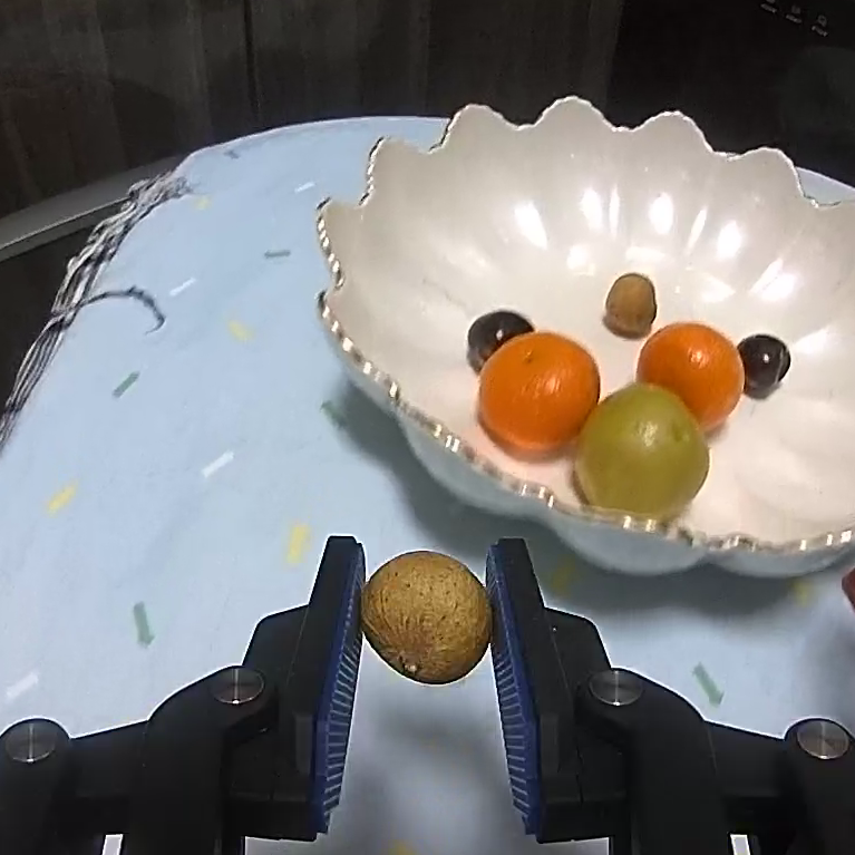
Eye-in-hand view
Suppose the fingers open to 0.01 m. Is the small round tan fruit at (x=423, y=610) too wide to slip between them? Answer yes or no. yes
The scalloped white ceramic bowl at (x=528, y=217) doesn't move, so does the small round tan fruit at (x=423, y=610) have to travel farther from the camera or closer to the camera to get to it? farther
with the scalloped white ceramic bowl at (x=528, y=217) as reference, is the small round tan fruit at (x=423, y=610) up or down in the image down
